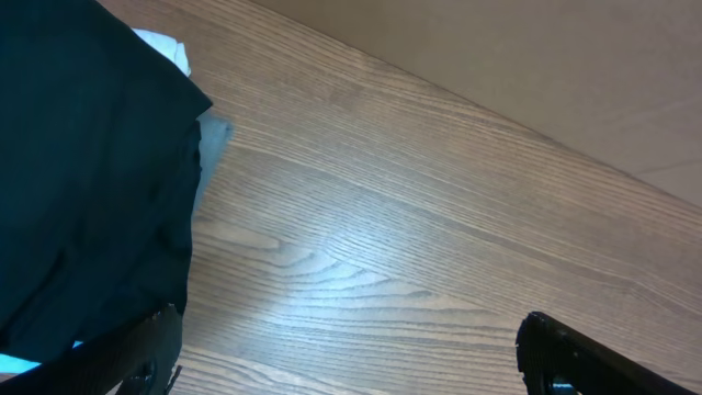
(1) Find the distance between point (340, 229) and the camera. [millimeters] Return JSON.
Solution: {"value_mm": 404}
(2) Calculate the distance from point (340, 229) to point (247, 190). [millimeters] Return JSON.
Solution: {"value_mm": 111}
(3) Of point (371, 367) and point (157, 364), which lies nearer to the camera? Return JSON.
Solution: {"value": "point (157, 364)"}
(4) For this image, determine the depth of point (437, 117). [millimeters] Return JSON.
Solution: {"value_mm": 461}
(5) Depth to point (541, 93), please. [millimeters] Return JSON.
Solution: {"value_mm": 412}
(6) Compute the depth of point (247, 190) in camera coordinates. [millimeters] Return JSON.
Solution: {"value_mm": 383}
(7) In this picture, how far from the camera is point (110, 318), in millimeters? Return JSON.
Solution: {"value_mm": 252}
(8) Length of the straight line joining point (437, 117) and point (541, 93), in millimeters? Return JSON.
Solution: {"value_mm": 122}
